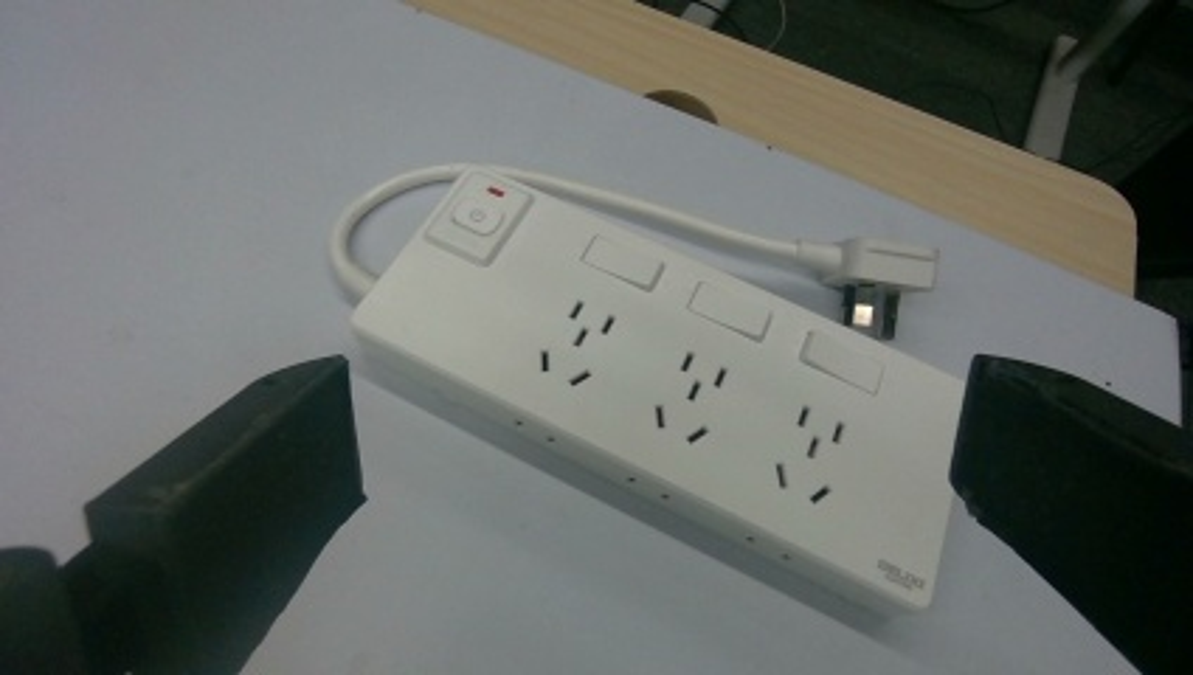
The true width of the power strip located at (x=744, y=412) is 87 millimetres.
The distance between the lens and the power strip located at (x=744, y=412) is 209 millimetres.
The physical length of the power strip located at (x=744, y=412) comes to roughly 210 millimetres.
